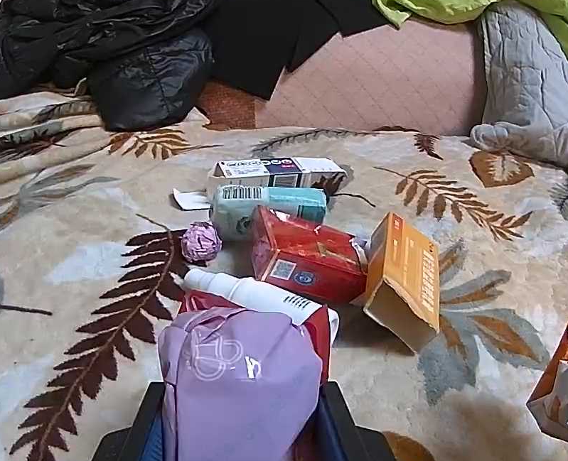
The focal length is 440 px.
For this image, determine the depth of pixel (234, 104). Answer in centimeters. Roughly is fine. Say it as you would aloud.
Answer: sixty-three centimetres
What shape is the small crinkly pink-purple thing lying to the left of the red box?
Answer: Round
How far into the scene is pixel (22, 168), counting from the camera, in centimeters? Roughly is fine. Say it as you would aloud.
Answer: forty centimetres
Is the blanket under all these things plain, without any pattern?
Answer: No, it is covered with a pattern of leaves.
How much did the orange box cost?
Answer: The photo doesn't show its price.
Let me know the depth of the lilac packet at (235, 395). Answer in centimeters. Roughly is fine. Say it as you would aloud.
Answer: ten centimetres
